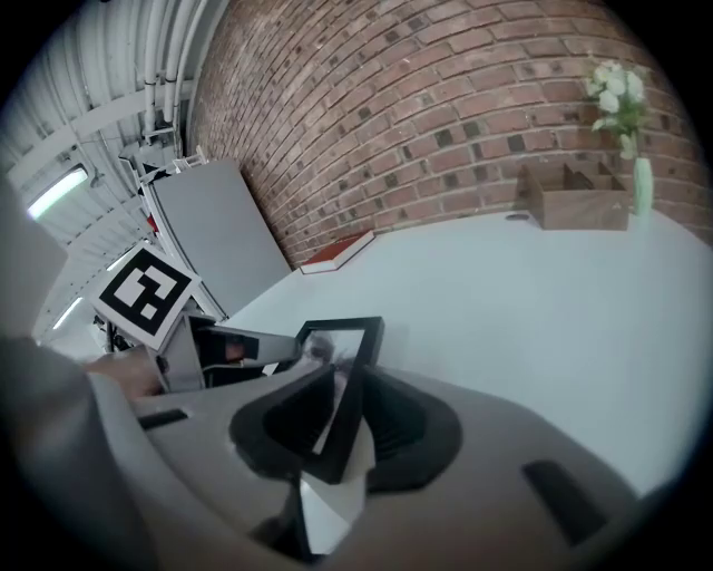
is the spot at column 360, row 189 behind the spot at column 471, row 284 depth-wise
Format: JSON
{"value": true}
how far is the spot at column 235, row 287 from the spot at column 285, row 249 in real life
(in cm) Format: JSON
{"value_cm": 42.2}
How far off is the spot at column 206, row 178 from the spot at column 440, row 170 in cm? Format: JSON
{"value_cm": 107.6}
